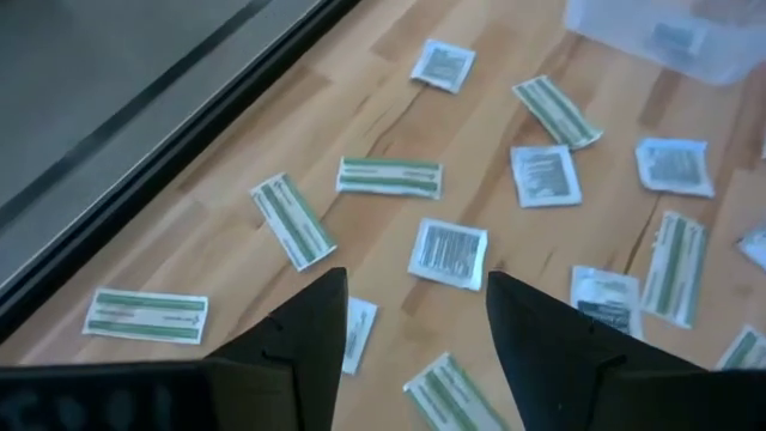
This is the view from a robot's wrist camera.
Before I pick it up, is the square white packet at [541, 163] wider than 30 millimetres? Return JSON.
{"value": true}
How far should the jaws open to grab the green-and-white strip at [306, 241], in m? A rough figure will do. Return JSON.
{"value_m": 0.03}
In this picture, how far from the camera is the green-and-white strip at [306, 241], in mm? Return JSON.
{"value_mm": 311}
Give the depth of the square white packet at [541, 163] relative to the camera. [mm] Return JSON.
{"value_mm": 336}
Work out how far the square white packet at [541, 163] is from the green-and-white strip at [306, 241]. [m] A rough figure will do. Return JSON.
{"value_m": 0.21}
